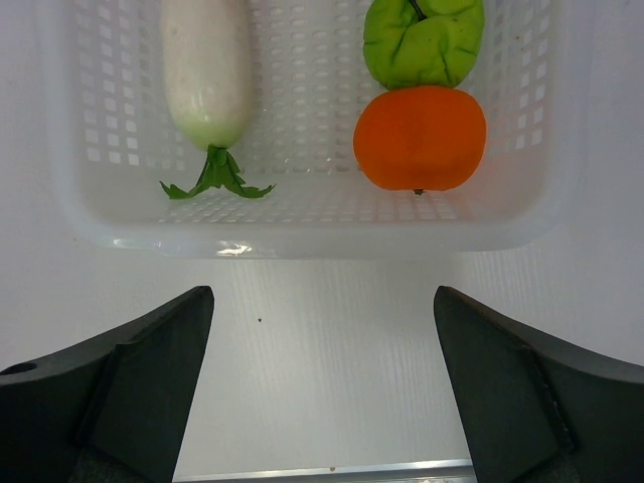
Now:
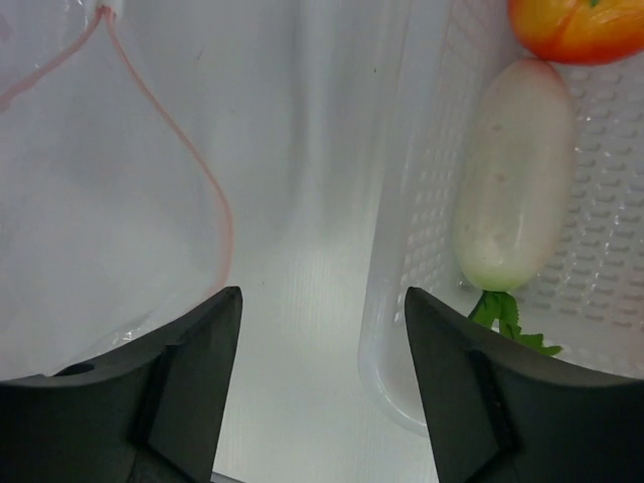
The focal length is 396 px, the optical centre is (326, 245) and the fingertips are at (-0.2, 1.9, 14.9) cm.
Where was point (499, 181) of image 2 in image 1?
[174, 33]
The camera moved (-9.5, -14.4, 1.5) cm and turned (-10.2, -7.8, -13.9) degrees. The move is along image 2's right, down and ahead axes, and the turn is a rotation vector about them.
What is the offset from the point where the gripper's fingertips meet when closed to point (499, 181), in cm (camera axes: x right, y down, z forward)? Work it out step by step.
Match in image 1: (174, 33)
Lens distortion: small
Corrected for the turn = (174, 33) rotated by (10.2, 7.8, 13.9) degrees = (286, -86)
Shift in y = -86 - 181 = -267 px
Pixels from centre = -86 - 245 = -331 px
Depth = (focal length * move down - pixels from centre * move ahead) / shift = (396 * (-14.4) - (-331) * 1.5) / (-267) = (-5702.4 - (-496.5)) / (-267) = -5205.9 / (-267) = 19.5 cm
Right of the camera = (x - centre x) * depth / focal length = (499 - 326) * 19.5 / 396 = 8.5 cm
Down from the camera = (y - centre y) * depth / focal length = (181 - 245) * 19.5 / 396 = -3.2 cm
Offset = (right, down, depth) - fingertips = (8.5, -3.2, 19.5) - (-0.2, 1.9, 14.9) = (8.7, -5.1, 4.6) cm
Would the fingertips close on that exact spot? no
